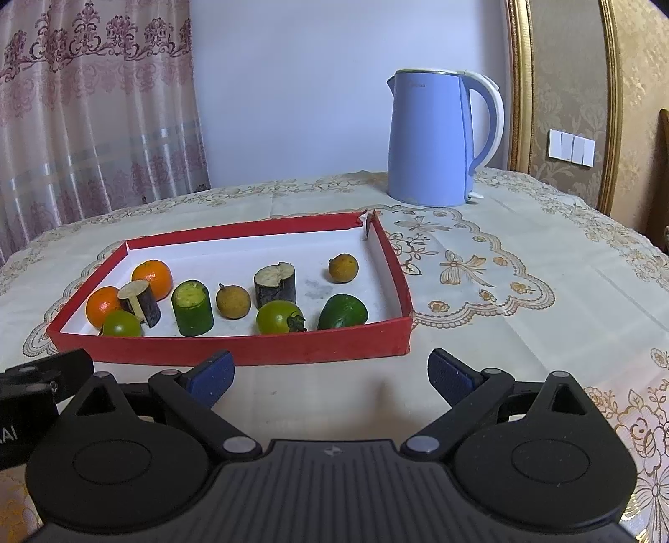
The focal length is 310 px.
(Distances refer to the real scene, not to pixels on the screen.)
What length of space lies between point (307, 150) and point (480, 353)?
42.53 inches

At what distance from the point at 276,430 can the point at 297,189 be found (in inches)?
19.72

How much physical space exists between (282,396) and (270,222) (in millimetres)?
218

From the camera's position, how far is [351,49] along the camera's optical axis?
2.840 feet

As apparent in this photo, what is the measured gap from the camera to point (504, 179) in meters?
0.638

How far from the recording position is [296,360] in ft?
0.676

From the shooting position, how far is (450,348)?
214 millimetres

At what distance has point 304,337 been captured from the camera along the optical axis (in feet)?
0.625

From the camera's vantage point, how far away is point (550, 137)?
2.296ft

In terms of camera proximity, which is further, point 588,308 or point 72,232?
point 72,232

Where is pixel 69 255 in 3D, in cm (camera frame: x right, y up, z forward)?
(-46.6, 4.2, 41.1)

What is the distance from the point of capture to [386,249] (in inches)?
11.28

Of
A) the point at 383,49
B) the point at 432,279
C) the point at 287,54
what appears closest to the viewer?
the point at 432,279

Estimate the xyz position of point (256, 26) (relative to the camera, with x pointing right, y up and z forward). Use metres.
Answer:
(-0.285, 0.963, 0.878)

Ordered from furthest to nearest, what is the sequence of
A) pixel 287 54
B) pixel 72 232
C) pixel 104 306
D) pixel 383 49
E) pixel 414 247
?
pixel 287 54 → pixel 383 49 → pixel 72 232 → pixel 414 247 → pixel 104 306

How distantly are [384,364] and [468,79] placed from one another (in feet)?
1.451

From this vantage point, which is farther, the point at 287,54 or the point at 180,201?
the point at 287,54

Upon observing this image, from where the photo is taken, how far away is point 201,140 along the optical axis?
120.1 cm

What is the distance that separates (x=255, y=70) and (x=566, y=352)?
1.263 metres

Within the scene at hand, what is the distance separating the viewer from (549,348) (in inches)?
7.83

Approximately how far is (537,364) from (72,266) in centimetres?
59.8

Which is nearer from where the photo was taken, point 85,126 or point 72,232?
point 72,232

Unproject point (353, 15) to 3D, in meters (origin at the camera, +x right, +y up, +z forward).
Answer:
(0.079, 0.899, 0.786)
